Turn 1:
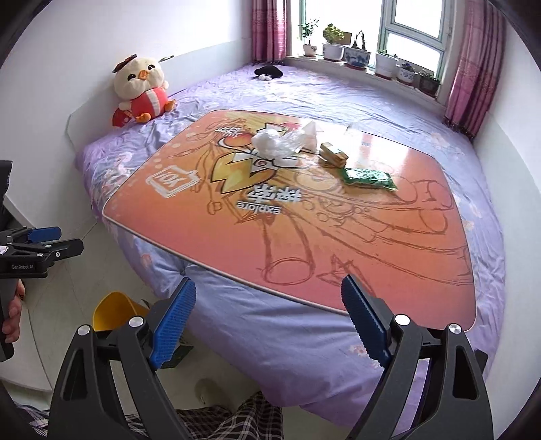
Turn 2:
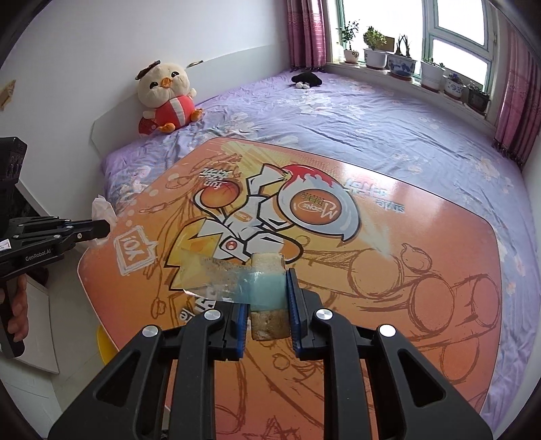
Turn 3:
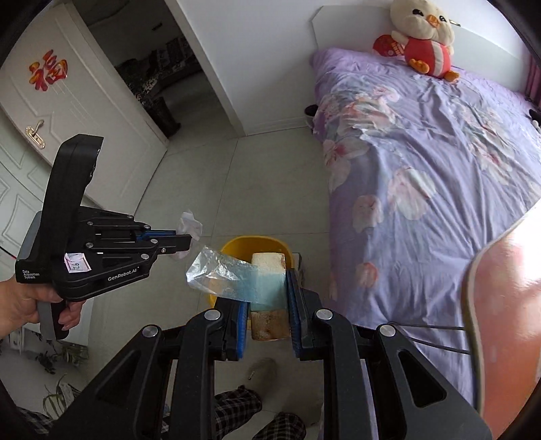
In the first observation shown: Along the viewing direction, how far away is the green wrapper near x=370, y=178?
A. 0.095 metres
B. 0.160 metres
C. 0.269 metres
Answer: C
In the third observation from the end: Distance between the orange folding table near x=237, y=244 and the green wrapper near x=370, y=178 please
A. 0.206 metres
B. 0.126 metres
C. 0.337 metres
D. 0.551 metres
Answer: A
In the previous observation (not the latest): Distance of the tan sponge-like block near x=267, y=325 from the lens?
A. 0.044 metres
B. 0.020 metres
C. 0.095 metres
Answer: C
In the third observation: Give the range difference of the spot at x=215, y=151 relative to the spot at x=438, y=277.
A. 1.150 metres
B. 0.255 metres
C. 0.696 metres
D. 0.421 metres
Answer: A
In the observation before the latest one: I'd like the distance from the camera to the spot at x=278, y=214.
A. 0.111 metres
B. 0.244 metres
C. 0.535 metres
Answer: B
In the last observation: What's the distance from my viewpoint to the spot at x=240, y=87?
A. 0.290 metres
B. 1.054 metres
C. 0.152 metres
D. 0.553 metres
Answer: B
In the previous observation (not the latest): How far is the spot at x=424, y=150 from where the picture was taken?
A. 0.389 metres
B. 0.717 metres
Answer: B
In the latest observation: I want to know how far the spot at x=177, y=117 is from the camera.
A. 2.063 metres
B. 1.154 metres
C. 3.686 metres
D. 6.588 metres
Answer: A
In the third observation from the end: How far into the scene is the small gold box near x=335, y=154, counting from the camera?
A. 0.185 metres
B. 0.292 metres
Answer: B
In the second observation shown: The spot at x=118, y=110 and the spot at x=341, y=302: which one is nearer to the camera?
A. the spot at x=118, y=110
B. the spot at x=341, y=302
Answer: B
